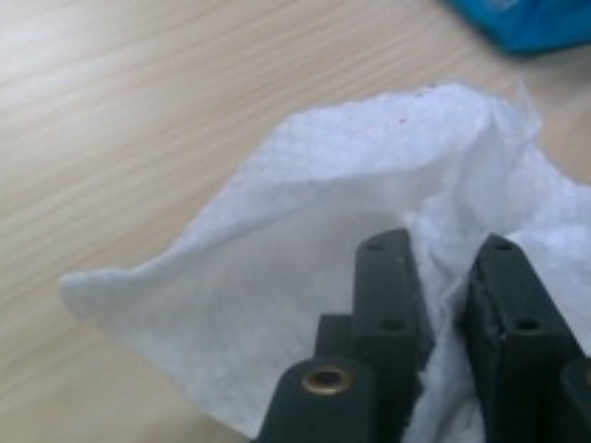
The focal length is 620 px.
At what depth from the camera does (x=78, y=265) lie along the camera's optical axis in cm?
17.6

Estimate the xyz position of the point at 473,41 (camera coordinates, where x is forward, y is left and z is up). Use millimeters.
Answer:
(264, -78, 79)

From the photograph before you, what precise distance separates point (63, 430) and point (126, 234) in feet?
0.19

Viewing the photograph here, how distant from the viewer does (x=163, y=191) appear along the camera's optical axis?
0.20 metres

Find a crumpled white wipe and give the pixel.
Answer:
(385,188)

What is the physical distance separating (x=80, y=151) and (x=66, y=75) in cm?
3.9

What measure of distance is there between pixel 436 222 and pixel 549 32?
0.631 feet

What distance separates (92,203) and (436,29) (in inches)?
6.44

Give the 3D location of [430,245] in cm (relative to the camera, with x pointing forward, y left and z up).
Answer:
(8.9, -2.0, -0.4)

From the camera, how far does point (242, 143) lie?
0.697ft

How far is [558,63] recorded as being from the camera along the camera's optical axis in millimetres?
258

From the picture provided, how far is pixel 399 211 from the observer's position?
0.305 ft

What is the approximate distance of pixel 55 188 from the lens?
194 mm

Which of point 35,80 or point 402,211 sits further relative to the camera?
point 35,80

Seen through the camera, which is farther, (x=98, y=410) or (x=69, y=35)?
(x=69, y=35)

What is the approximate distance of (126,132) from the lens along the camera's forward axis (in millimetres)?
212

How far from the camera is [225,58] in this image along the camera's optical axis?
242 millimetres

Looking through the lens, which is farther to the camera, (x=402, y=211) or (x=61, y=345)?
(x=61, y=345)
